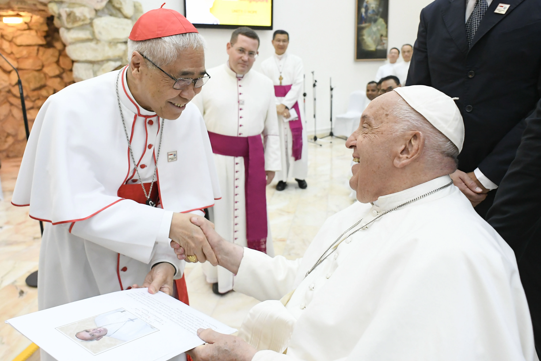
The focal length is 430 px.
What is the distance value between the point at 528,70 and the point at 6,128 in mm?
9245

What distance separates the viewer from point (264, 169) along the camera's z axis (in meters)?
3.72

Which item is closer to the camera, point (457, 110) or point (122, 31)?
point (457, 110)

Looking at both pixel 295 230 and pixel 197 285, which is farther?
pixel 295 230

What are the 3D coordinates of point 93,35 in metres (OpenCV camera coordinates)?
(-2.86, -2.35, 7.00)

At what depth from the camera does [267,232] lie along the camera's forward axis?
12.5ft

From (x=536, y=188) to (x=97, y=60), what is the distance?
7080 mm

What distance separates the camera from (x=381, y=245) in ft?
4.61

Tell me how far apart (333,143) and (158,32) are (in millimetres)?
9123

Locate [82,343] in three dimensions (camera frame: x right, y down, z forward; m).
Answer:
(-0.53, 0.46, 1.23)

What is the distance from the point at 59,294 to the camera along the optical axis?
180 cm

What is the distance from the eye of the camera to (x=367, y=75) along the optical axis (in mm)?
11814

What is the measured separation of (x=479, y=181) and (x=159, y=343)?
1.47 m

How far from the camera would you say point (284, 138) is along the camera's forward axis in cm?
663

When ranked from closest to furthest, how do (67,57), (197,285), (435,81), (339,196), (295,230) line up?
(435,81) → (197,285) → (295,230) → (339,196) → (67,57)

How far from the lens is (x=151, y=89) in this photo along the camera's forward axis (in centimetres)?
164

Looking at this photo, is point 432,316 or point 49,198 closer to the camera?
point 432,316

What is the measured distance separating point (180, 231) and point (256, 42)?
7.78 feet

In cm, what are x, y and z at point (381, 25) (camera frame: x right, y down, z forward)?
(303, -421, 1160)

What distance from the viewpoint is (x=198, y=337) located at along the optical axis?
4.35 ft

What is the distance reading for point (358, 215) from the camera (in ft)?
5.80

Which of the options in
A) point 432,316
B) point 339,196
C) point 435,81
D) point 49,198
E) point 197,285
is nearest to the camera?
point 432,316

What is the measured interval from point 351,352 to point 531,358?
52cm
